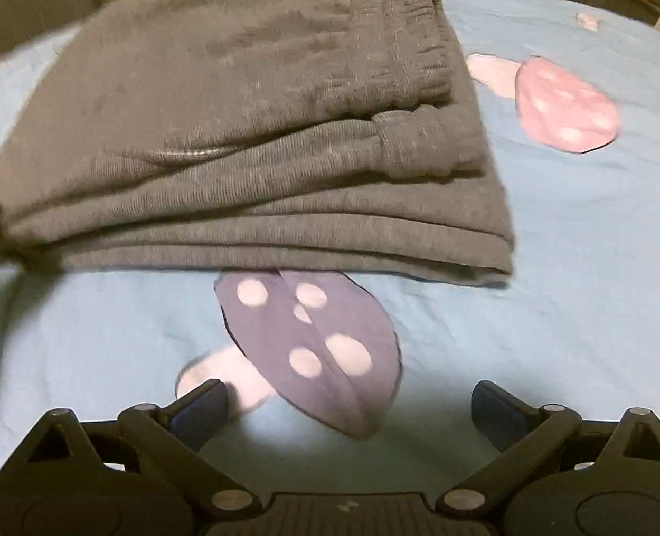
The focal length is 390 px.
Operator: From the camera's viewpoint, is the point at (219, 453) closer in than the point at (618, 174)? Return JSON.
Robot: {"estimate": true}
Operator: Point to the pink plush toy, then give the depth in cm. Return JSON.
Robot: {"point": null, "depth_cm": null}
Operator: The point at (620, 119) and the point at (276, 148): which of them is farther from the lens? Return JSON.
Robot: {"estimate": "point at (620, 119)"}
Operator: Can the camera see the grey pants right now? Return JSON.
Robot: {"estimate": true}
